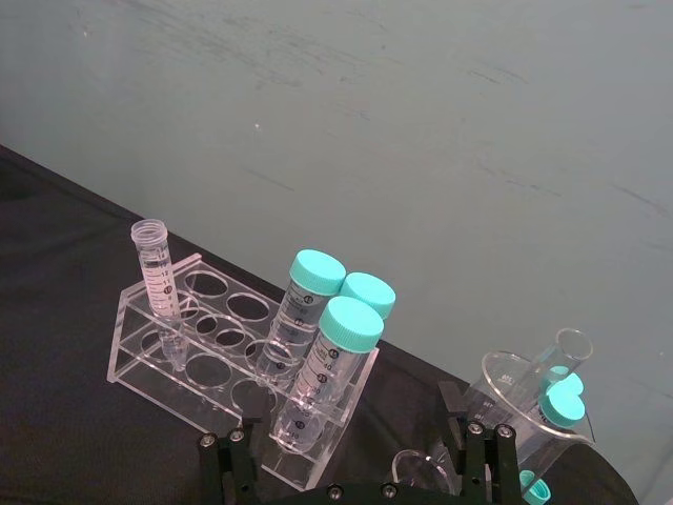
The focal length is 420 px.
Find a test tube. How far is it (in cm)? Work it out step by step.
Position in the image: (148, 231)
Edges: (148, 298), (175, 291)
Apparent size = √((175 − 148)² + (298 − 291)²) = 28 px
Real size ≈ 1.6 cm
Distance = focal length × real size / apparent size = 420 × 1.6 / 28 = 24.0 cm
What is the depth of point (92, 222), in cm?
42.6
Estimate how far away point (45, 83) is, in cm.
86.2
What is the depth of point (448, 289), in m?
0.78
